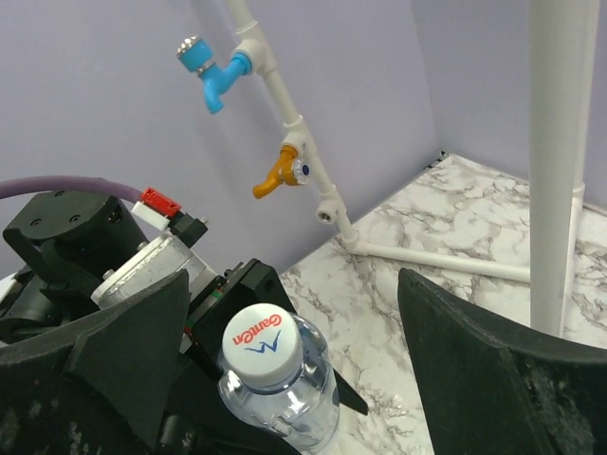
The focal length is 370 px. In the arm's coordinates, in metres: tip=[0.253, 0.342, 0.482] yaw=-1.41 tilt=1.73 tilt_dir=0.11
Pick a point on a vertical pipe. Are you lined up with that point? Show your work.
Vertical pipe: at (555, 161)
Spot straight below the gripper: below the picture
Offset right in the picture ≈ 0.148 m
Offset up in the picture ≈ 0.098 m
Picture right, in the arm's axes = (cos(yaw), sin(yaw)) = (cos(-1.41), sin(-1.41)) = (0.160, -0.987)
Picture up, in the arm's axes = (-sin(yaw), cos(yaw)) = (0.987, 0.160)
Move = offset right × picture right + offset up × picture up = 0.148 × (0.160, -0.987) + 0.098 × (0.987, 0.160) = (0.120, -0.130) m
Goal = tip + move = (0.253, 0.342) + (0.120, -0.130) = (0.373, 0.212) m
Distance to move = √(0.120² + (-0.130)²) = 0.177 m
Lined up (within 0.02 m)? 0.177 ≥ 0.02, so no
